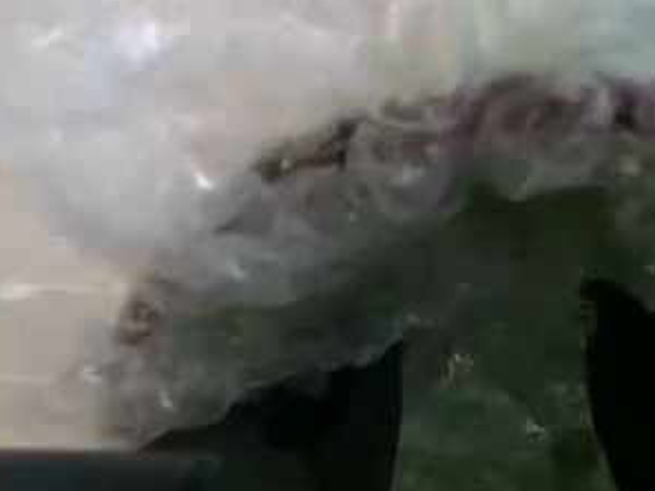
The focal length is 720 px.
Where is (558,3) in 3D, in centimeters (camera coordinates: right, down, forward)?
(3.8, -4.0, 11.2)

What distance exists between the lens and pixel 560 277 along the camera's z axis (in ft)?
0.355

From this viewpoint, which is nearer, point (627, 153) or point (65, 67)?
point (627, 153)

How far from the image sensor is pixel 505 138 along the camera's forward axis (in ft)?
0.355

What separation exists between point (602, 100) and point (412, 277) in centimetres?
4.0

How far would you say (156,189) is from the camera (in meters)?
0.132

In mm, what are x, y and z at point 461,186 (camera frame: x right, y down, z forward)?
(21, -9, 109)

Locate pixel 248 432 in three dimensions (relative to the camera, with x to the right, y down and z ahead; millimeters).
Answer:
(-7, 16, 65)

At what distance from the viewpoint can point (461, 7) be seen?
0.382 ft

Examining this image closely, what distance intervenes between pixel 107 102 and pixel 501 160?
0.075 metres

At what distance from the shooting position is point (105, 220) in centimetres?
13.7

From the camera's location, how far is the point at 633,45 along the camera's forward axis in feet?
0.358

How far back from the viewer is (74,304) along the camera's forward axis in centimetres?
14.1

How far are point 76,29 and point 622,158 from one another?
10.5 cm

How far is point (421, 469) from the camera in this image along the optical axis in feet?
0.367

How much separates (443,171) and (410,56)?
0.072 feet

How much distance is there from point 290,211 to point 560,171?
43mm

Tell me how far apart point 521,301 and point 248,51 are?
6.5cm

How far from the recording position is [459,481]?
0.365 ft
